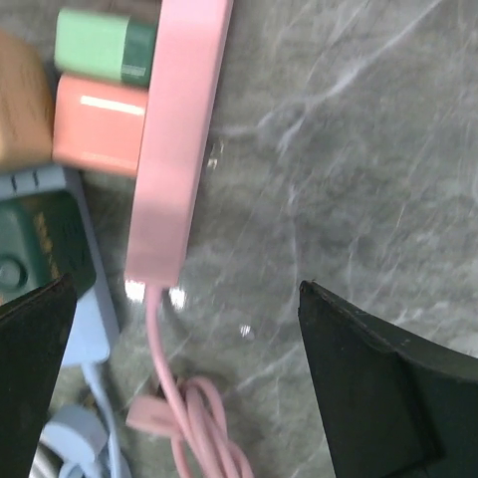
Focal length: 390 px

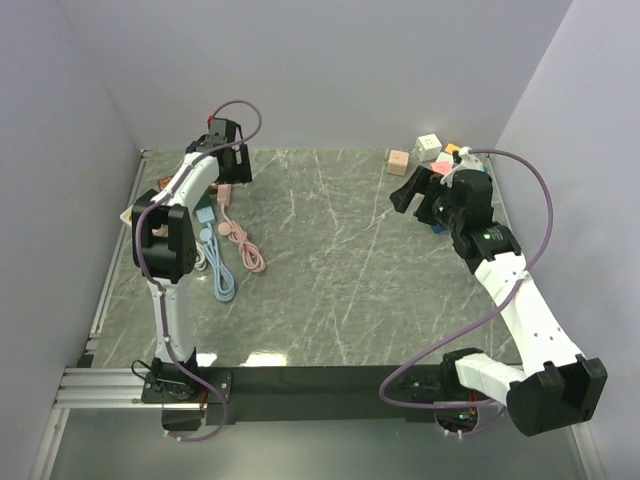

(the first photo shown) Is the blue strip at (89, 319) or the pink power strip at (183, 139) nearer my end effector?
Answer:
the pink power strip
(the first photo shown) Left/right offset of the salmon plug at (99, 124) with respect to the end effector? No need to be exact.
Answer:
left 4 centimeters
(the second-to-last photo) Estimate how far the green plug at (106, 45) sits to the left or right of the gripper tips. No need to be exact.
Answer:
left 4 centimeters
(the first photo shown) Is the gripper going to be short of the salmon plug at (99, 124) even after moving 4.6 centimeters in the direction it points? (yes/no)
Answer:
yes
